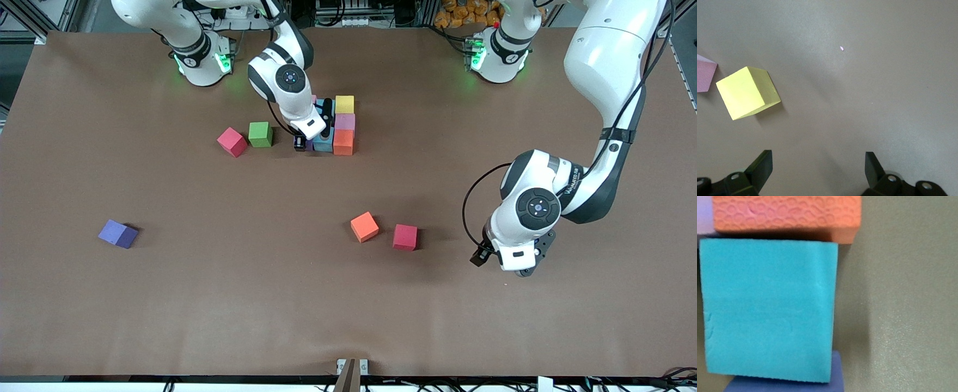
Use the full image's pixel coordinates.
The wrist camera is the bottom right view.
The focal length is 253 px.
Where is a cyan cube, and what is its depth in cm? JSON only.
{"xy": [770, 311], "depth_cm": 10.7}
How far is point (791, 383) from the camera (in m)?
0.12
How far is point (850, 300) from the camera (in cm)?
16.3
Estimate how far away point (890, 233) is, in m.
0.15
